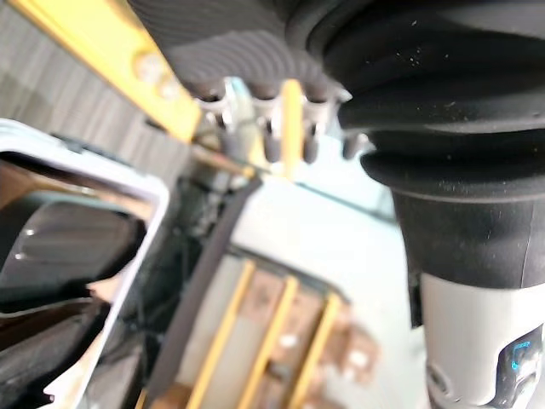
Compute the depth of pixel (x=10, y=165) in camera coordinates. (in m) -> The camera is 0.259 m from pixel (x=10, y=165).
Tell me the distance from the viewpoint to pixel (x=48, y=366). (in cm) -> Approximately 37.2 cm.
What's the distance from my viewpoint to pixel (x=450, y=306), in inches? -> Somewhere near 3.0 in.
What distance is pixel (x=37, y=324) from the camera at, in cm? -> Depth: 33.0 cm.
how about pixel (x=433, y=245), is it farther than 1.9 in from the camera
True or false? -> True
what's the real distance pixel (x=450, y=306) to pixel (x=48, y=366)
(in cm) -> Somewhere around 52.7 cm.
